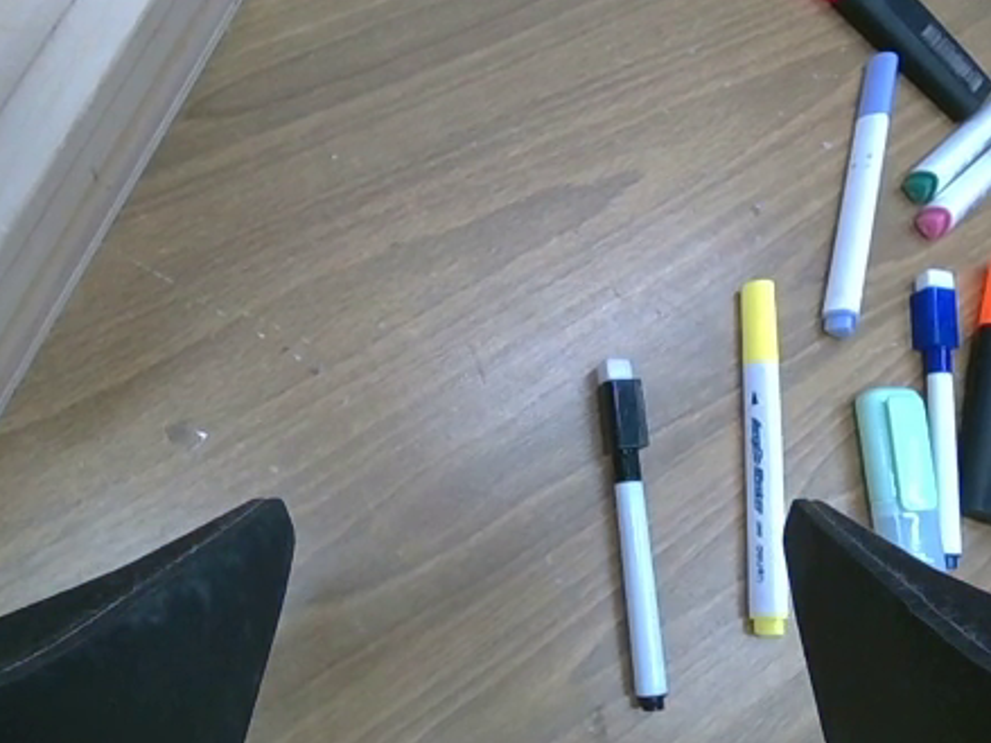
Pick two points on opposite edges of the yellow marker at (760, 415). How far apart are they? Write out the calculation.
Physical size ≈ 12.2 cm
Edges: (755, 281), (770, 635)
Size in pixels = √((770 - 755)² + (635 - 281)²) = 354 px
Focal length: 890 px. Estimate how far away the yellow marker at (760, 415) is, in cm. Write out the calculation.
Depth = focal length × physical size / size in pixels = 890 × 12.2 / 354 = 30.7 cm
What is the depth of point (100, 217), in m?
0.257
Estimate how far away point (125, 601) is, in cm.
9.9
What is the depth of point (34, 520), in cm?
24.4
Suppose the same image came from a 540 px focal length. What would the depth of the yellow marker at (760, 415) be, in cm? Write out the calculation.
Depth = focal length × physical size / size in pixels = 540 × 12.2 / 354 = 18.6 cm
